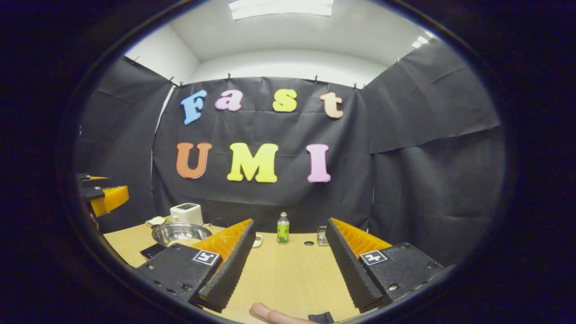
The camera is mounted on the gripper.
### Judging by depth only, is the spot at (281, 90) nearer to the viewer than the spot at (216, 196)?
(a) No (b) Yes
(a)

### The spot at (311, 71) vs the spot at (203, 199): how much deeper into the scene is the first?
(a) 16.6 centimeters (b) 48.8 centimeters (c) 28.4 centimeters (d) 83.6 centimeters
(c)

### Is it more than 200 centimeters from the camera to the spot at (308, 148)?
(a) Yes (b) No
(b)

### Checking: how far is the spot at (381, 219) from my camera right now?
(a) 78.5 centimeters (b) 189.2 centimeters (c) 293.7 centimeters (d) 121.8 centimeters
(a)

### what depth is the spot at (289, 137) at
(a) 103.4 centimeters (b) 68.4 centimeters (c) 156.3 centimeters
(a)

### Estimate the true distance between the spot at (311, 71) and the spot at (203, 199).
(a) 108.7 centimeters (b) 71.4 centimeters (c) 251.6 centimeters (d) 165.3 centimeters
(d)

